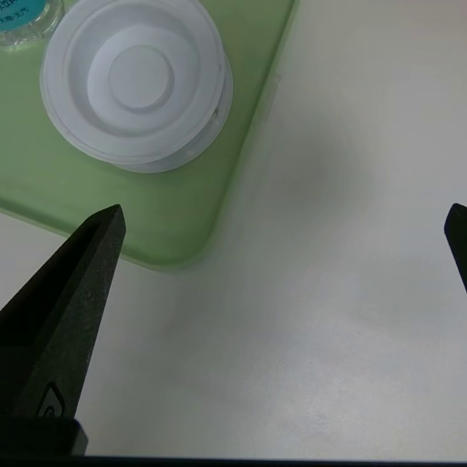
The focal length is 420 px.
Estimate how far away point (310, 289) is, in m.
0.26
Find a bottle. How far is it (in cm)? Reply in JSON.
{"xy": [14, 21], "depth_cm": 24.8}
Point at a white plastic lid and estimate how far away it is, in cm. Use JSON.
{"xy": [135, 60], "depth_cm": 24.8}
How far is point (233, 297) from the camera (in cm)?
26.2
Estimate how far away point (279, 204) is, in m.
0.26
